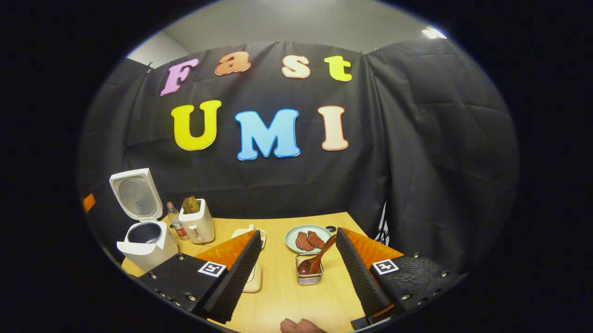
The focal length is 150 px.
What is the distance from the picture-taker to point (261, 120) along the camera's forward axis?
740 mm

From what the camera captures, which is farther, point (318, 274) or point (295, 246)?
point (295, 246)

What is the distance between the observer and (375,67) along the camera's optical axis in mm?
766

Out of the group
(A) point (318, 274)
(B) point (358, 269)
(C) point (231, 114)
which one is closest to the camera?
(B) point (358, 269)

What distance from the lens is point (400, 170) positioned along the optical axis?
2.279 ft

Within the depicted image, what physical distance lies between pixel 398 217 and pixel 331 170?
1.676ft

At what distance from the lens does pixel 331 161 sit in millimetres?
830

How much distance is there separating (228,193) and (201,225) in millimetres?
316

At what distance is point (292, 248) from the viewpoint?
1.638 feet

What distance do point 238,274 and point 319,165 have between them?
78.6 centimetres

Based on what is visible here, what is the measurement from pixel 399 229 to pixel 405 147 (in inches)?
21.11

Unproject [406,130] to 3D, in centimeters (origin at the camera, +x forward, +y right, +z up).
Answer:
(67.0, 63.5, 26.1)

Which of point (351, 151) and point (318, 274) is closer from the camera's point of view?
point (318, 274)

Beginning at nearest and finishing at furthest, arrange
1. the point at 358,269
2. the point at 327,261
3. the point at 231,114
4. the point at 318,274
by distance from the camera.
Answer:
the point at 358,269 → the point at 318,274 → the point at 327,261 → the point at 231,114

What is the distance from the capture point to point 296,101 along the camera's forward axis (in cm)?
76.1

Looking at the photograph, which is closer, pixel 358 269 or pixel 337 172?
pixel 358 269

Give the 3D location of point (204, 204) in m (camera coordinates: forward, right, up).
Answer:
(0.575, -0.429, -0.182)

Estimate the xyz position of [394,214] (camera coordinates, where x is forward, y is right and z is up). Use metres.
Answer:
(0.688, 0.562, -0.294)

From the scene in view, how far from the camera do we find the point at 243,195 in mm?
785

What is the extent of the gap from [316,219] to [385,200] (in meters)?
0.467

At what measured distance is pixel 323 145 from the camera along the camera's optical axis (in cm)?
82.0

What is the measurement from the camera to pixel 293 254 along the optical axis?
1.572 feet

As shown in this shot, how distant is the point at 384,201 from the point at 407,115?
0.626 m
